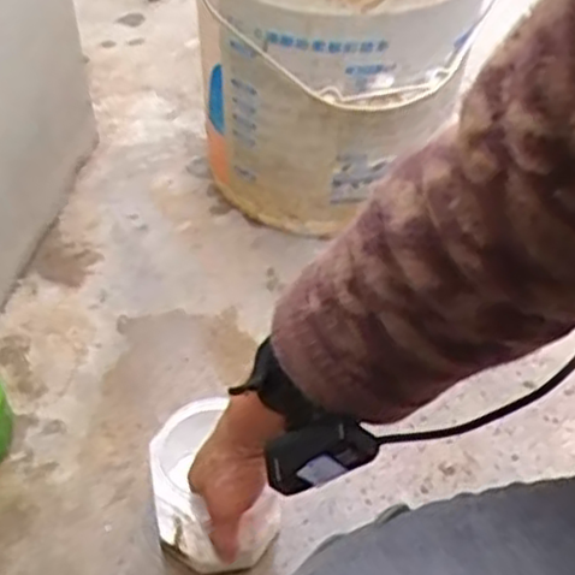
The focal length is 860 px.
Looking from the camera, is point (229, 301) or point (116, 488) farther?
point (229, 301)

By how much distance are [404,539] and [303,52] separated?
0.540 m

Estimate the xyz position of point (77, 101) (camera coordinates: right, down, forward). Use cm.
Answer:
(-24.6, -21.7, 99.1)

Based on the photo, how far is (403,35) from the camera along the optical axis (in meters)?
0.768

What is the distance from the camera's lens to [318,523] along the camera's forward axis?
70.6 cm

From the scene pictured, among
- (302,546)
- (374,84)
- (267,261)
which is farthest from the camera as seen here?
(267,261)

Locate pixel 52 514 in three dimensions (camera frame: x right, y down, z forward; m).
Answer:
(-0.196, 0.189, 0.700)

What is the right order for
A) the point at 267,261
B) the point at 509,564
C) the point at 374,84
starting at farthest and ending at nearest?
1. the point at 267,261
2. the point at 374,84
3. the point at 509,564

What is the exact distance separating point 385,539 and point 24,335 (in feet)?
1.951

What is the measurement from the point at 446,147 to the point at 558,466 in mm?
463

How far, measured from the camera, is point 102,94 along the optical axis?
1.101m

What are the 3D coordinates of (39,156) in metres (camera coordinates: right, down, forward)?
(-0.265, -0.140, 0.902)

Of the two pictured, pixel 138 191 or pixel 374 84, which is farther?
pixel 138 191

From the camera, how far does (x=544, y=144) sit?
310 millimetres

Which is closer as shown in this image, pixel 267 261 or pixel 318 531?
pixel 318 531

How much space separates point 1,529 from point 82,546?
6.9cm

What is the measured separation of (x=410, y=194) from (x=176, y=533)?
0.357 meters

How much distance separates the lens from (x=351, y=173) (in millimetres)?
866

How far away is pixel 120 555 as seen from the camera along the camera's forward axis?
68.3 centimetres

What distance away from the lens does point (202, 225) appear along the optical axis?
36.68 inches

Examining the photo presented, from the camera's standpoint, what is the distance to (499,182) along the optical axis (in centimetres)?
33.9

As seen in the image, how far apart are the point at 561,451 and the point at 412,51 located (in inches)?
14.70

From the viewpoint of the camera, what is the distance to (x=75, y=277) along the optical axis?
88.0 centimetres
